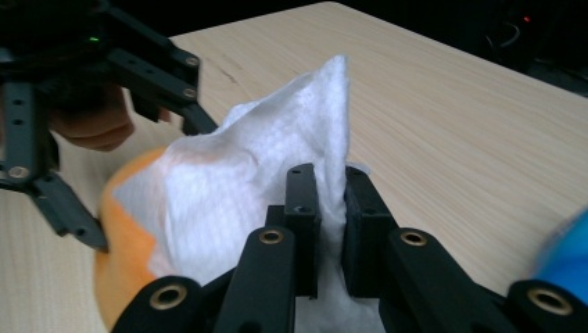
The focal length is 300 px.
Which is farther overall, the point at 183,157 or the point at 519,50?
the point at 519,50

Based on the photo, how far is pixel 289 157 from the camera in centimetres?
11.7

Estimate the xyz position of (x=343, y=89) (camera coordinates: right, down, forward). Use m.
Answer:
(0.019, -0.030, 0.116)

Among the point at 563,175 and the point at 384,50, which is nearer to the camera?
the point at 563,175

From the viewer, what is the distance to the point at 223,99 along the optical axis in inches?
14.50

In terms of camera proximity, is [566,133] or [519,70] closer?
[566,133]

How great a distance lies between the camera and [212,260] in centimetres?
9.5

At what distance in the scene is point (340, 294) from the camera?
8.2cm

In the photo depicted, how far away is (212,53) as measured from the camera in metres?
0.463

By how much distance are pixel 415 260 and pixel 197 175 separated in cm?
8.6

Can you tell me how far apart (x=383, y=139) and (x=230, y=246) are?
25.1 centimetres

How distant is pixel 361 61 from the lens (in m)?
0.444

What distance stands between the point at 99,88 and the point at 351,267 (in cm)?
18.8

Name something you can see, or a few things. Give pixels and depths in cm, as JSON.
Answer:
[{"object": "wipe", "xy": [255, 158], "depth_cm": 12.3}, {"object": "orange plush", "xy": [119, 265], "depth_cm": 10.4}]

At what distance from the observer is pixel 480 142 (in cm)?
31.2

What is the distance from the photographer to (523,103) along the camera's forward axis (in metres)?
0.365

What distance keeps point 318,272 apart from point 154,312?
46 millimetres

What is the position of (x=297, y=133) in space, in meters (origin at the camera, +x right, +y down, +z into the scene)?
(0.002, -0.013, 0.123)
